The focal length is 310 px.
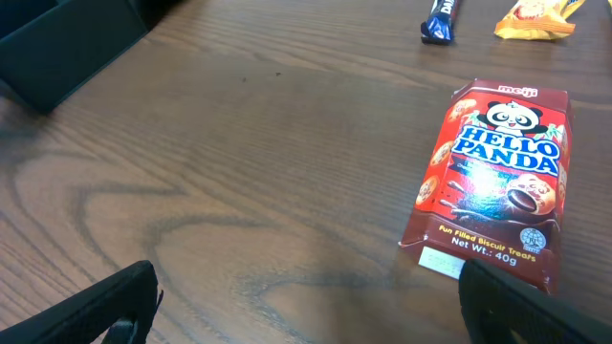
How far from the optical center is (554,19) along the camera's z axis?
281mm

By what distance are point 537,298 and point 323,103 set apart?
0.250 metres

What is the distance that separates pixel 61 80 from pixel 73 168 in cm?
14.1

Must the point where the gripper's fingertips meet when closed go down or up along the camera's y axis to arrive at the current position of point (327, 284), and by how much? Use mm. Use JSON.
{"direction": "down", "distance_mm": 38}

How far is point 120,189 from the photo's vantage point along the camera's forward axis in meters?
0.275

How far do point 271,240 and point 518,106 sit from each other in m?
0.191

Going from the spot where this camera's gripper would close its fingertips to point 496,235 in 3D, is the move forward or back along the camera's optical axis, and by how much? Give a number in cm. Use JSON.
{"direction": "forward", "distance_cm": 6.5}

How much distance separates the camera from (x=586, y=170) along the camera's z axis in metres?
0.216

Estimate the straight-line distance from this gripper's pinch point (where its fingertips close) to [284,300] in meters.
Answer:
0.113

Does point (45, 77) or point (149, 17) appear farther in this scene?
point (149, 17)

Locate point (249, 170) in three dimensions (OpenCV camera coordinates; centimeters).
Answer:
(-4.6, 0.0, 26.5)

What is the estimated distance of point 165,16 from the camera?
1.525ft

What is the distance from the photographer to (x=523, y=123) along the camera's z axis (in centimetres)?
19.5

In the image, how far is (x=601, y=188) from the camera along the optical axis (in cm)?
20.7

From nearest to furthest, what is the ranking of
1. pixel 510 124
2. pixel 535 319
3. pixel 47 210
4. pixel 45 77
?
1. pixel 535 319
2. pixel 510 124
3. pixel 47 210
4. pixel 45 77

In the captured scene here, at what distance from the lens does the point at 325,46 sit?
0.354 metres

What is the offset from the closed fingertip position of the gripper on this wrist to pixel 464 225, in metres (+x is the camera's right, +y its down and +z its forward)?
(0.086, -0.005, 0.070)

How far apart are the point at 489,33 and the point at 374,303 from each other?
0.991ft

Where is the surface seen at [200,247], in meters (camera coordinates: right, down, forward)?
(-0.076, 0.056, 0.229)

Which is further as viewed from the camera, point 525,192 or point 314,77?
point 314,77

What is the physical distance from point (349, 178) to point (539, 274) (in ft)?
0.430

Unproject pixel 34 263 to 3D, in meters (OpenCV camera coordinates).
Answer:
(-0.212, 0.073, 0.243)

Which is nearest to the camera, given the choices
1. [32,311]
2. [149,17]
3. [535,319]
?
[535,319]

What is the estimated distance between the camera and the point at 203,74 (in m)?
0.360

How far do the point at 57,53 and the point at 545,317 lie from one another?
472mm

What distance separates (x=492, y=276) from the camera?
0.080m

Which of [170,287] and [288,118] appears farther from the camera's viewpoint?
[288,118]
